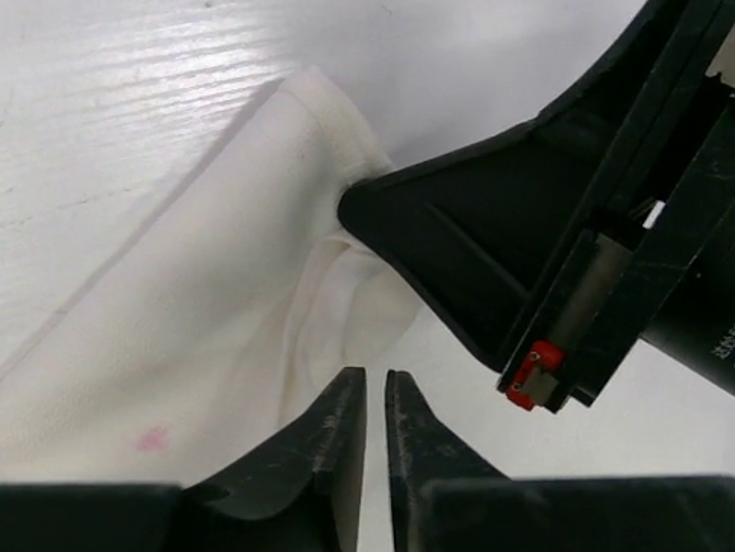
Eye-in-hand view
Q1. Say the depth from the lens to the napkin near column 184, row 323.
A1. The napkin near column 184, row 323 has a depth from the camera of 18.7 centimeters.

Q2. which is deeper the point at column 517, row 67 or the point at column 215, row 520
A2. Of the point at column 517, row 67 and the point at column 215, row 520, the camera is farther from the point at column 517, row 67.

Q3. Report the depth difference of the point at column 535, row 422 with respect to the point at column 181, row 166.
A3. The distance from the camera to the point at column 535, row 422 exceeds that to the point at column 181, row 166 by 9.5 centimeters.

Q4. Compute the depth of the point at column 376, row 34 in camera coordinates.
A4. Relative to the camera, the point at column 376, row 34 sits at a depth of 21.3 centimeters.

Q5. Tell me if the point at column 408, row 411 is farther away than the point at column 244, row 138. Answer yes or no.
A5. No

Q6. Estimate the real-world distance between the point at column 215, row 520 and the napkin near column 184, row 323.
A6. distance from the point at column 215, row 520 to the napkin near column 184, row 323 is roughly 15.5 centimeters

